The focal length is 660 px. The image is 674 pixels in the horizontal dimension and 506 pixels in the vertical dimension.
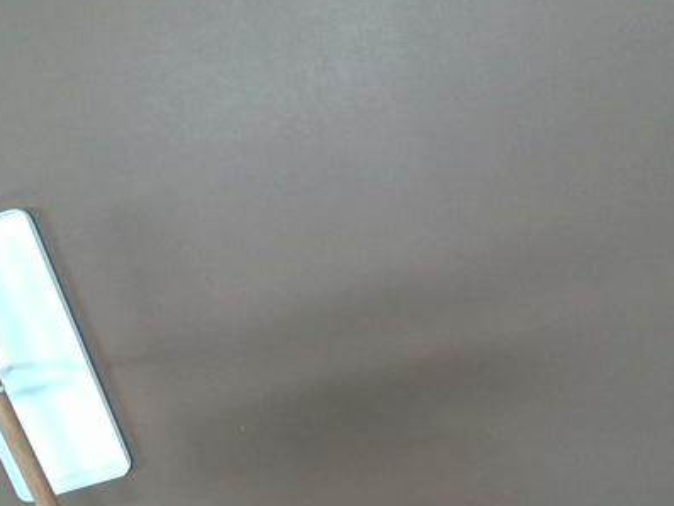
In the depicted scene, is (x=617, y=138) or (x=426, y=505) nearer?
(x=617, y=138)

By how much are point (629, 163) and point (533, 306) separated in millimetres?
131

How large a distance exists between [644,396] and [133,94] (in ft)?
1.576

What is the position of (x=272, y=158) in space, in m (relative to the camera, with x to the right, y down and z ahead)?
(-0.050, -0.072, 0.520)

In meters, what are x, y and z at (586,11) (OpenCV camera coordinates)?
(0.184, -0.178, 0.502)

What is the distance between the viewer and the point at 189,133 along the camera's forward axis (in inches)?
20.38

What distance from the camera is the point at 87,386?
0.544 meters

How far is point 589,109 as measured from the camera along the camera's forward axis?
51.2cm

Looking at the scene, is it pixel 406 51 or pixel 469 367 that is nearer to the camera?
pixel 406 51

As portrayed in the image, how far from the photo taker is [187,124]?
51.7 centimetres

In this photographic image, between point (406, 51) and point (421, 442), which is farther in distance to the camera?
point (421, 442)

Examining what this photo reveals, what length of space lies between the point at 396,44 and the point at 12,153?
309 millimetres

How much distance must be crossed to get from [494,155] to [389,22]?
12.7cm

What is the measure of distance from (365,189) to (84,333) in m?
0.261

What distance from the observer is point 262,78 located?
1.678ft

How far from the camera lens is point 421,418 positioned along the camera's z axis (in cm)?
54.8

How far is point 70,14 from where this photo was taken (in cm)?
50.7

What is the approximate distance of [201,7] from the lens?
0.505 meters

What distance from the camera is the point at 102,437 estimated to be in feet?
1.802

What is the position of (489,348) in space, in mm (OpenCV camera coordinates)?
(126, 80, 539)

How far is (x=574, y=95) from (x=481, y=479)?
1.059 ft
